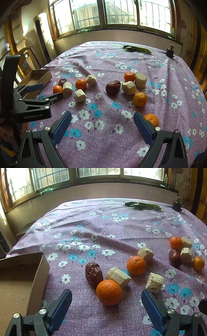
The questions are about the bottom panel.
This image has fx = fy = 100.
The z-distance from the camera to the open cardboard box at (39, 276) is 6 inches.
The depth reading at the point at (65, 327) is 4 inches.
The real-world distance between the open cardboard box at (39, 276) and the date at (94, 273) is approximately 4 inches.
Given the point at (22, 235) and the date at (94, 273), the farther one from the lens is the point at (22, 235).
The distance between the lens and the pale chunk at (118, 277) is 6 inches.
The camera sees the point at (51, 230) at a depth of 13 inches.
